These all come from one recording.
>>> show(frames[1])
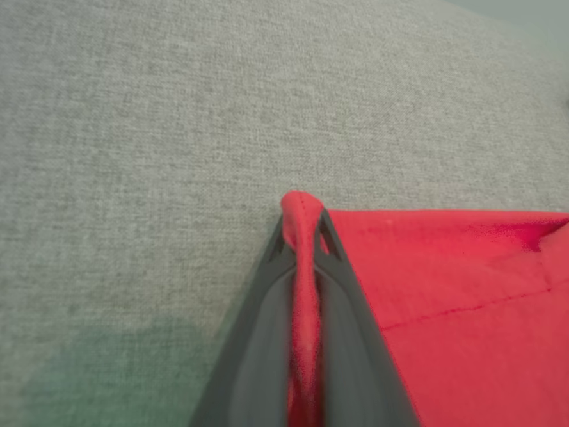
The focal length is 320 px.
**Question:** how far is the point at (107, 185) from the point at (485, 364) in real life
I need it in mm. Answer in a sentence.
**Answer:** The distance separating the point at (485, 364) and the point at (107, 185) is roughly 134 mm.

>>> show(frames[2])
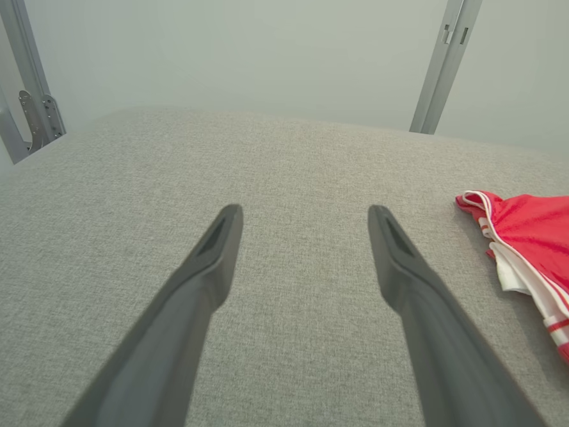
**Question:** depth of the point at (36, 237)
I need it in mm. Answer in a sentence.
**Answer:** From the lens, the point at (36, 237) is about 249 mm away.

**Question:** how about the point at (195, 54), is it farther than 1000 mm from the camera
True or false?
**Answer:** False.

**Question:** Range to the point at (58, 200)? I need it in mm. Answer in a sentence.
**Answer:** Looking through the camera, the point at (58, 200) is about 286 mm away.

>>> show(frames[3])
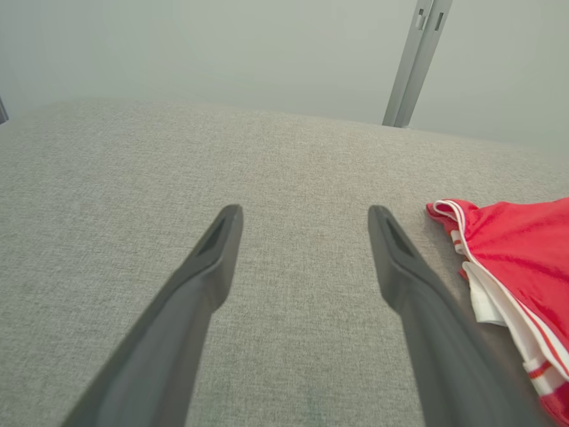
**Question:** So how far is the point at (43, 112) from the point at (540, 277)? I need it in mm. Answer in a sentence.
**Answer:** Measured in 3D, the distance from the point at (43, 112) to the point at (540, 277) is 543 mm.

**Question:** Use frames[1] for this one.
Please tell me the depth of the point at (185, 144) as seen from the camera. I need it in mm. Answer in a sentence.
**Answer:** Looking through the camera, the point at (185, 144) is about 106 mm away.

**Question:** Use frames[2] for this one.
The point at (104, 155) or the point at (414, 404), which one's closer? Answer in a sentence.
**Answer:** In the depth comparison of the point at (414, 404) and the point at (104, 155), the closer one is the point at (414, 404).

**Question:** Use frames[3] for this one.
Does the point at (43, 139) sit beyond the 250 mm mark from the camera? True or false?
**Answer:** True.

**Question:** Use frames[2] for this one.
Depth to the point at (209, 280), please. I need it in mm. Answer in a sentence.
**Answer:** The camera is separated from the point at (209, 280) by 79 mm.

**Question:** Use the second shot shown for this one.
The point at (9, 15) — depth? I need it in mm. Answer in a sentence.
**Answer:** The point at (9, 15) lies at roughly 703 mm from the camera.

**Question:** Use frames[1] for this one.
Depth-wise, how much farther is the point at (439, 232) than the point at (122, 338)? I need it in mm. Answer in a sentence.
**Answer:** The difference in camera distance, the point at (439, 232) minus the point at (122, 338), is 38 mm.

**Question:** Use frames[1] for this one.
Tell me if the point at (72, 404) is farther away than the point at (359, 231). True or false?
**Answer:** False.

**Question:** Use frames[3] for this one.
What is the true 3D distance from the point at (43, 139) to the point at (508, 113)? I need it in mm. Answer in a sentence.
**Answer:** A straight line from the point at (43, 139) to the point at (508, 113) would be 937 mm long.

